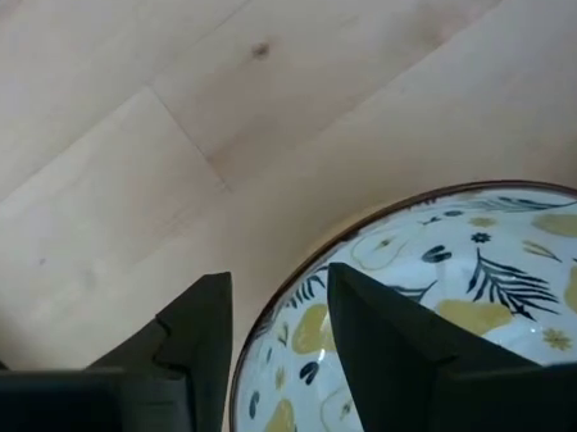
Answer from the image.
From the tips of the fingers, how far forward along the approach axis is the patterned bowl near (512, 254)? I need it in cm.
1.3 cm
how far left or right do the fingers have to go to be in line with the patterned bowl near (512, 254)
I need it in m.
right: 0.071 m
